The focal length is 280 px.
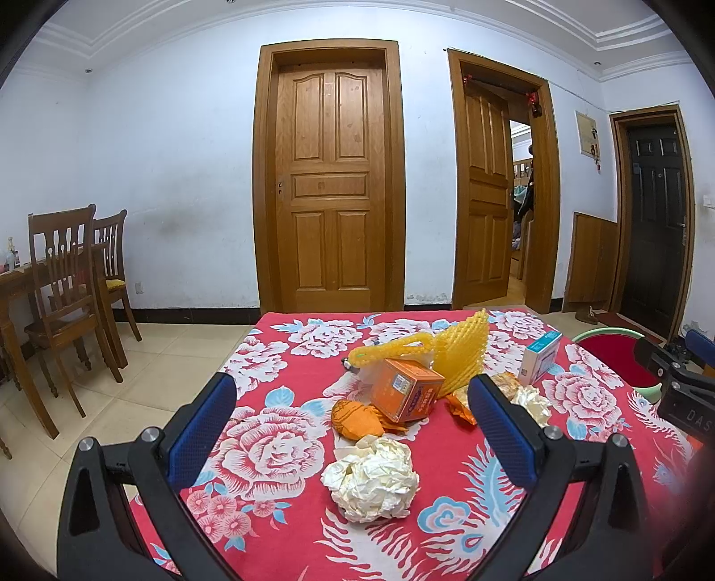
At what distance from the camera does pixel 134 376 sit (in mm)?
1092

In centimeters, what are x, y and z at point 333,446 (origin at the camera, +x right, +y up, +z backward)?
(-1.8, -12.8, -20.9)

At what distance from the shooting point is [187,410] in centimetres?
7.3

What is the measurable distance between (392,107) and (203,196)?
1371mm

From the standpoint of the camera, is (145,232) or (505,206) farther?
(505,206)

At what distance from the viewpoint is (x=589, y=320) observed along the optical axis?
1649 mm

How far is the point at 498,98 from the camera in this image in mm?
1777

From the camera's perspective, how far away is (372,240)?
6.210 feet

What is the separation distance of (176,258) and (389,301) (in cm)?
156.7

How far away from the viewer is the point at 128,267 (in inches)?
65.01

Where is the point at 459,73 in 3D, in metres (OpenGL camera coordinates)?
(0.738, 1.568, -1.355)

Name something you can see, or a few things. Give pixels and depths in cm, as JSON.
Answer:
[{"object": "red floral tablecloth", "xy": [277, 452], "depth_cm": 19.9}, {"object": "orange box", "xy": [408, 389], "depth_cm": 21.4}, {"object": "orange wrapper", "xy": [355, 418], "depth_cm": 21.5}, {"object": "crumpled white paper ball", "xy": [370, 479], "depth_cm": 12.8}]

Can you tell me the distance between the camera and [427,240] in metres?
1.713

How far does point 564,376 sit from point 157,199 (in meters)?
2.264

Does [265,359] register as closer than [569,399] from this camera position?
No

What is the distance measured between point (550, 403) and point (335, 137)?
1929 millimetres

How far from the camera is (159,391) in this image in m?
1.020

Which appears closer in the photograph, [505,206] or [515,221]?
[505,206]
